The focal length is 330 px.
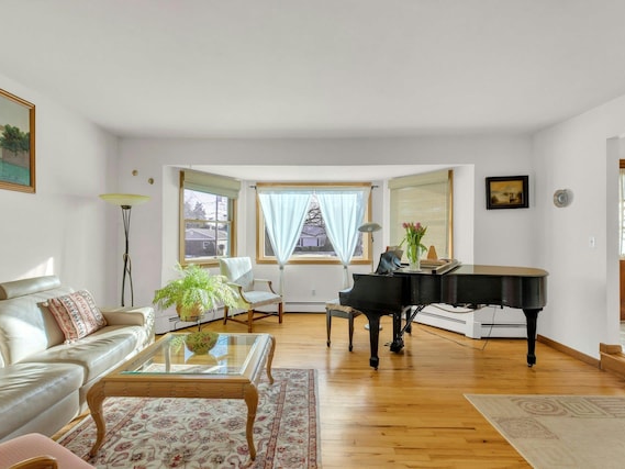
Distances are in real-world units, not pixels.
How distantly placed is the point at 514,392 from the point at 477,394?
13.2 inches

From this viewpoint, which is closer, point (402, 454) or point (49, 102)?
point (402, 454)

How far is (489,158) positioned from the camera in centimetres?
438

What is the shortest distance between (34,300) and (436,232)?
4.61 metres

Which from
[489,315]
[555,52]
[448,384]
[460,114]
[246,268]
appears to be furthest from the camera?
[246,268]

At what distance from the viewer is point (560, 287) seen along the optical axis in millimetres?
3944

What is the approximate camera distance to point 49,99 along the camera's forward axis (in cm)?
314

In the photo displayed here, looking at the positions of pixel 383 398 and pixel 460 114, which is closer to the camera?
pixel 383 398

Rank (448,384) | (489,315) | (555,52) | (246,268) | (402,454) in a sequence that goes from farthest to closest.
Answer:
(246,268), (489,315), (448,384), (555,52), (402,454)

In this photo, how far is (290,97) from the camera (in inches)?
122

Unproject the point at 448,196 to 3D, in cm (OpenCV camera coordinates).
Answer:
(188, -53, 470)

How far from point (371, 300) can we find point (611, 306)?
2.38 meters

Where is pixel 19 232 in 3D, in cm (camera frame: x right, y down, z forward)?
(-257, -2, 282)

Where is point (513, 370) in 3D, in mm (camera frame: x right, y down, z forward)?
(1937, 1319, 3310)

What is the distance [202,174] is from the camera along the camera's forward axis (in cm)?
487

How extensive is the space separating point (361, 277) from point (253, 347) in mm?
1244

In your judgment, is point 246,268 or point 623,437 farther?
point 246,268

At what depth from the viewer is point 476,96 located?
3.15 meters

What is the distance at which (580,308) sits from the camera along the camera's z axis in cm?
368

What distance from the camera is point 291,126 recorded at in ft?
12.9

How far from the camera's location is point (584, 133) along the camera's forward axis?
3.65 metres

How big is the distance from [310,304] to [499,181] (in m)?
3.29

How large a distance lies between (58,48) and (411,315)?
4.06m
